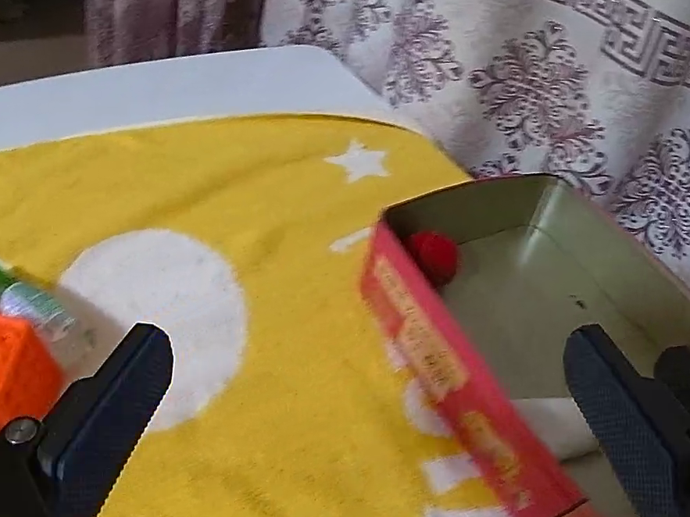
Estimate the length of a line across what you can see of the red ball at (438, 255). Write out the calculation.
Physical size ≈ 3.7 cm
Opposite edges: (419, 231), (454, 277)
Size in the image = sqrt((454 - 419)^2 + (277 - 231)^2) = 58 px
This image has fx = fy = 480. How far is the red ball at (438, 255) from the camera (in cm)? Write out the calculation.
Distance from the camera = focal length * physical size / size in the image = 480 * 3.7 / 58 = 30.6 cm
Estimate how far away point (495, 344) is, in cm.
28.9
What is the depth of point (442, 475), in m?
0.215
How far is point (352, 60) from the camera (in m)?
0.609
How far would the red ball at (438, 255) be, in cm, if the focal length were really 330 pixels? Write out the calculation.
Distance from the camera = focal length * physical size / size in the image = 330 * 3.7 / 58 = 21.1 cm
